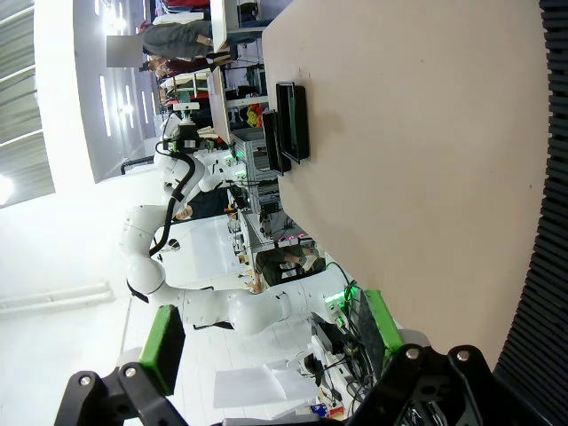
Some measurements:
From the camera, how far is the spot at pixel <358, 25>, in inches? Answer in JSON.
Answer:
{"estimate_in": 16}
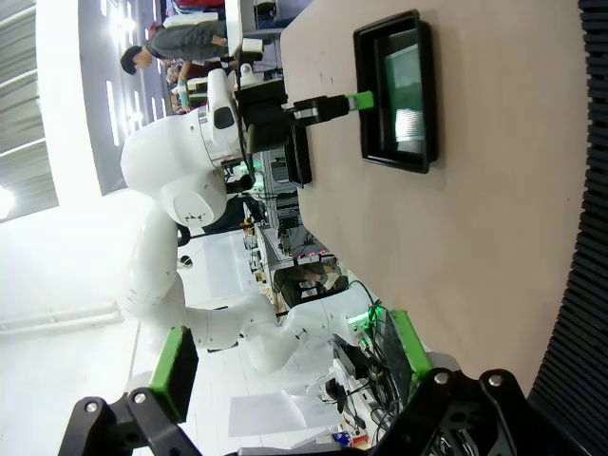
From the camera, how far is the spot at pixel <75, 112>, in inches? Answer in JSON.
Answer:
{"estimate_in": 133}
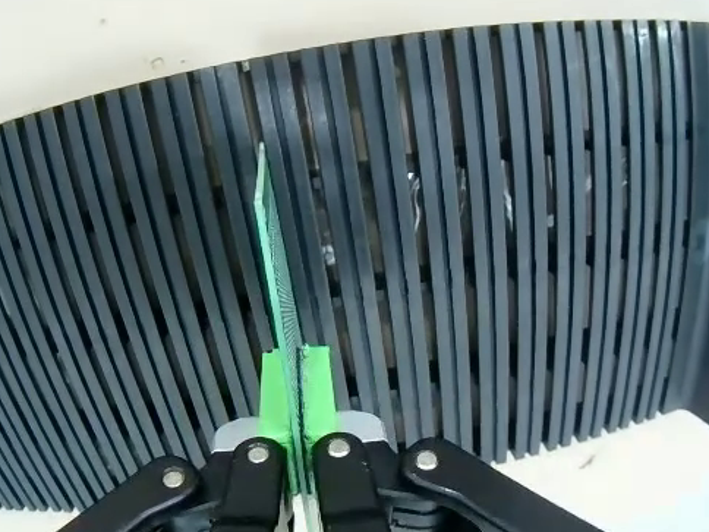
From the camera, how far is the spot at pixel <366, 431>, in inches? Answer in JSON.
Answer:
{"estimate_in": 4}
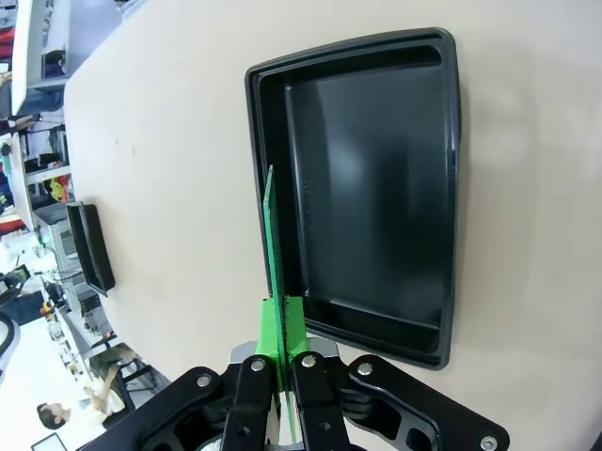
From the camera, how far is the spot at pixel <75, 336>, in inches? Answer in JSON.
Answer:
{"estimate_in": 75}
